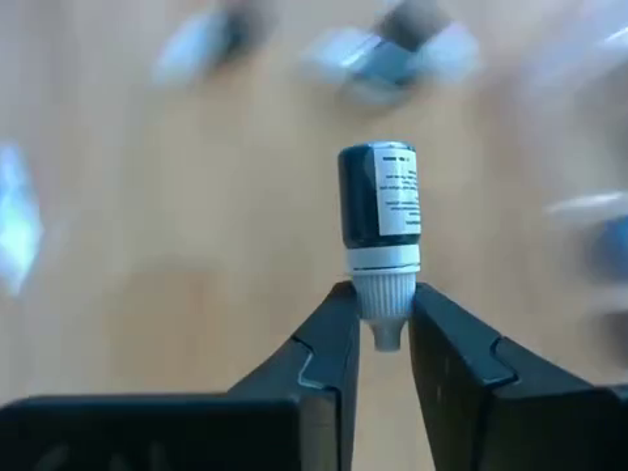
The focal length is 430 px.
In the wrist camera image, does the gripper need to move up or down to point straight at the white cap at pixel (383, 267)? Up
